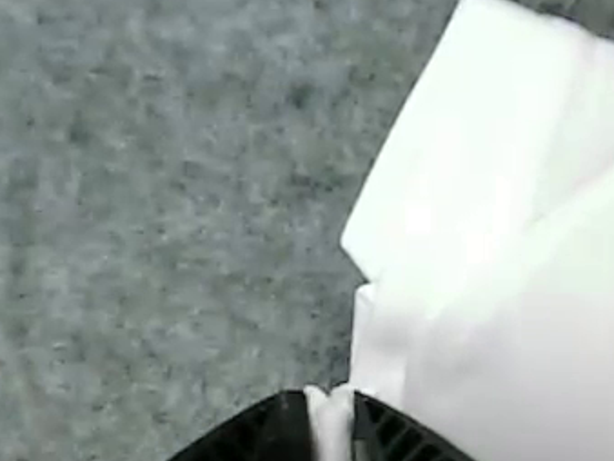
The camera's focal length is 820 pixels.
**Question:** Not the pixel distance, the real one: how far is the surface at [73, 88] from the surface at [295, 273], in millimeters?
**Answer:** 44mm.

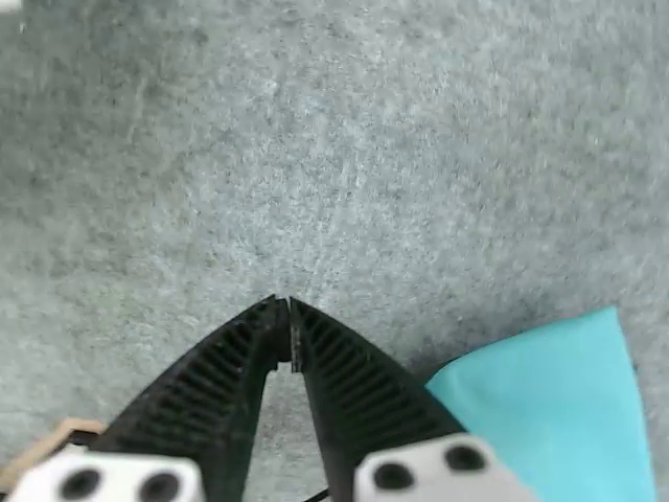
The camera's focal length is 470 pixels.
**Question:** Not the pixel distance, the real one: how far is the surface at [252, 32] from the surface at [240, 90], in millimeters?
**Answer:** 25mm.

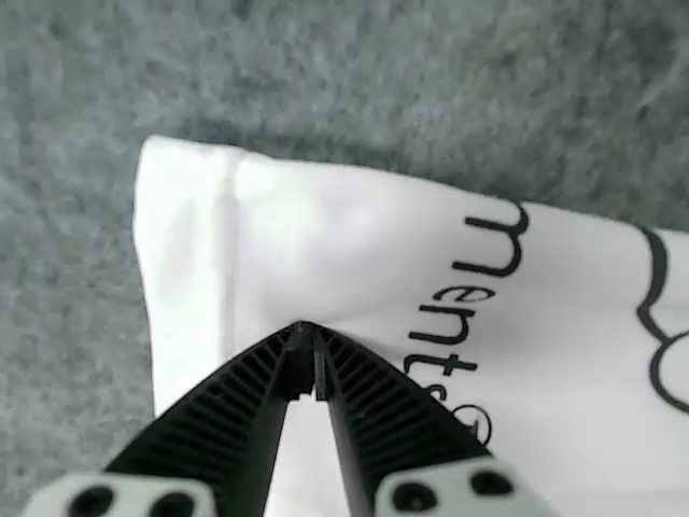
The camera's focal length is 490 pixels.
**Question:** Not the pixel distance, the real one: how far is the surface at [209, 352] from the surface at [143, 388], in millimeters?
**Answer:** 24mm.

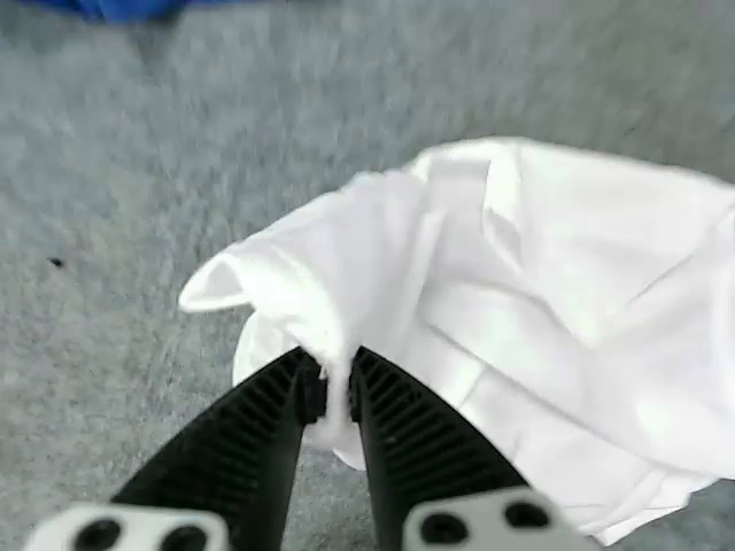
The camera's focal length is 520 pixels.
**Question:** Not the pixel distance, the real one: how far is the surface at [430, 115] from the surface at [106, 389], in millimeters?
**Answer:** 211mm.

